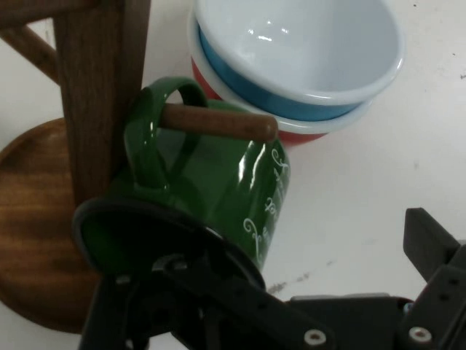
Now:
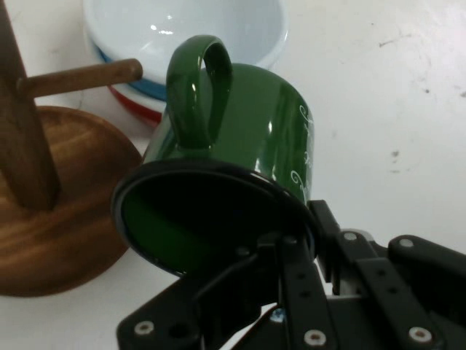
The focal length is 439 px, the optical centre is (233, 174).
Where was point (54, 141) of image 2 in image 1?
hidden
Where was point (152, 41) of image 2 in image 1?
[245, 46]
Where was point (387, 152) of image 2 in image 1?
out of view
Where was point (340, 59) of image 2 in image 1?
[422, 87]
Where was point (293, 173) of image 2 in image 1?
moved
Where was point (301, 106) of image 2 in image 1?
moved
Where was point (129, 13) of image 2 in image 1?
[231, 14]
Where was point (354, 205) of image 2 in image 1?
hidden
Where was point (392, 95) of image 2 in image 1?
out of view
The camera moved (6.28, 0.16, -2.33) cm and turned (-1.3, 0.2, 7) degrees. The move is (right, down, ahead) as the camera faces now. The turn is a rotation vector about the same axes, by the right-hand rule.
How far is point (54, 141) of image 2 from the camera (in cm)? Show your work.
Match in image 1: hidden, so can't triangulate
Estimated depth ≈ 33.2 cm
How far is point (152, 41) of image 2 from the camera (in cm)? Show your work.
Match in image 1: (245, 46)
Lens distortion: small
With the camera's turn undone = (245, 46) rotated by (1.3, -0.2, -7) degrees = (227, 35)
Parallax in x = 227 - 152 = 75 px
Pixels from centre = 227 - 233 = -6 px
Depth = (focal length · move right - pixels from centre · move ahead) / parallax = (439 · 6.28 - (-6) · (-2.33)) / 75 = (2756.92 - 13.98) / 75 = 2742.94 / 75 = 36.6 cm
